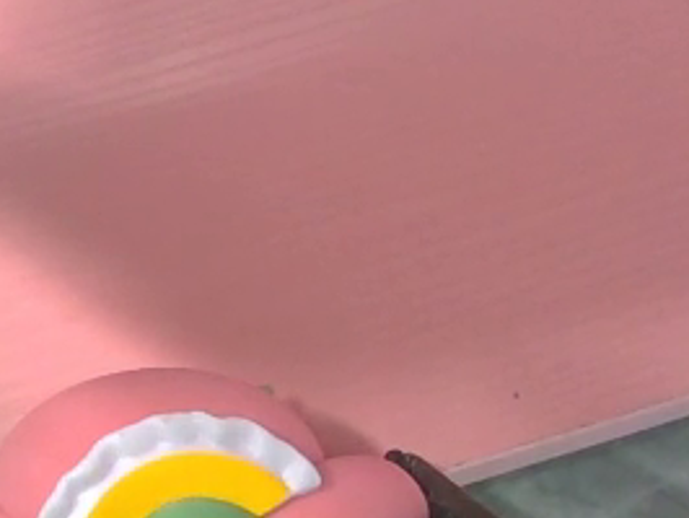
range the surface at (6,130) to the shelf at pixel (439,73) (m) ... 0.08
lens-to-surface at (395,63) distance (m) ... 0.19
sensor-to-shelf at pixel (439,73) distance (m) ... 0.19
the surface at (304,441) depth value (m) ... 0.12
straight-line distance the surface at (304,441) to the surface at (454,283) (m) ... 0.06
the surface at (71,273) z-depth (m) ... 0.17
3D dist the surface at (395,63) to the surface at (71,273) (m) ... 0.07
